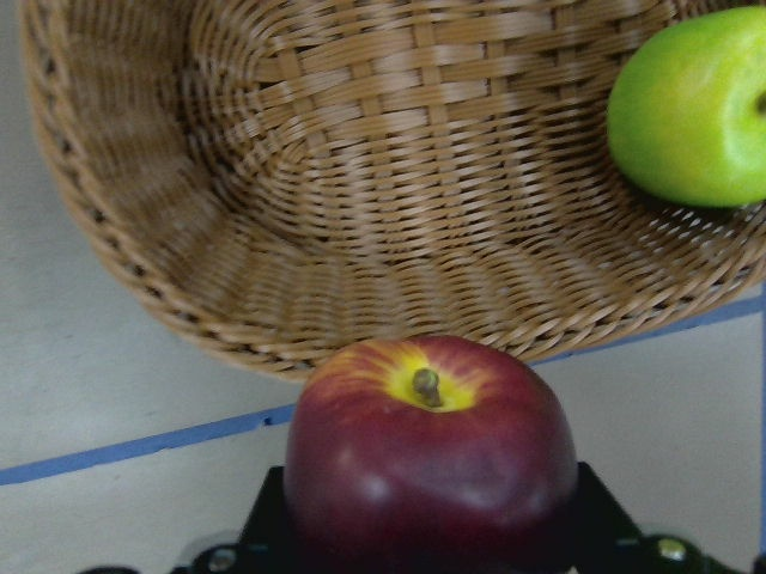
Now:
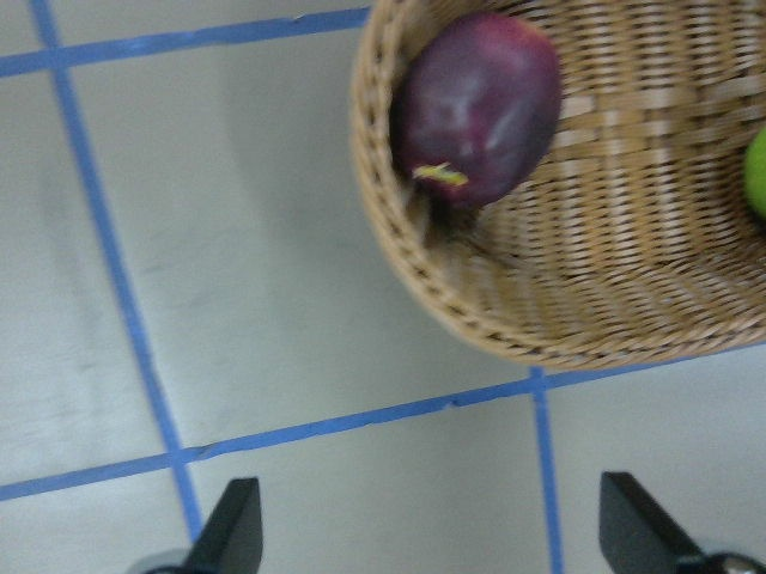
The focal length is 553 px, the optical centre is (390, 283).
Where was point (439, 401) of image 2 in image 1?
[249, 419]
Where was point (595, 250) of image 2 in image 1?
[429, 227]
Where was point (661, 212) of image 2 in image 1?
[511, 176]
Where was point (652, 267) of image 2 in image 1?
[502, 246]
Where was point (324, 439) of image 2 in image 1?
[109, 469]
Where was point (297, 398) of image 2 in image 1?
[66, 422]
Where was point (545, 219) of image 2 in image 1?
[357, 189]
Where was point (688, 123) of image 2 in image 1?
[542, 59]
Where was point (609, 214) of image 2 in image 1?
[444, 181]
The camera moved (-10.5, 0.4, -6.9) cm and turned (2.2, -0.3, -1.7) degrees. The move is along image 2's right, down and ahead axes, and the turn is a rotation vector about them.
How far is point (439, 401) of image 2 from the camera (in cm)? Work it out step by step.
Match in image 1: (249, 419)
Lens distortion: small
With the camera's turn undone = (249, 419) rotated by (-2.2, 0.3, 1.7) degrees = (246, 437)
Shift in x = 246 - 439 = -193 px
Pixels from centre = 246 - 390 = -144 px
Depth = (focal length * move right - pixels from centre * move ahead) / shift = (553 * (-10.5) - (-144) * (-6.9)) / (-193) = (-5806.5 - 993.6) / (-193) = -6800.1 / (-193) = 35.2 cm
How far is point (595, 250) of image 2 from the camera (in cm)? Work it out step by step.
Match in image 1: (429, 227)
Lens distortion: small
With the camera's turn undone = (429, 227) rotated by (-2.2, 0.3, 1.7) degrees = (433, 250)
Shift in x = 433 - 595 = -162 px
Pixels from centre = 433 - 390 = 43 px
Depth = (focal length * move right - pixels from centre * move ahead) / shift = (553 * (-10.5) - 43 * (-6.9)) / (-162) = (-5806.5 - (-296.7)) / (-162) = -5509.8 / (-162) = 34.0 cm
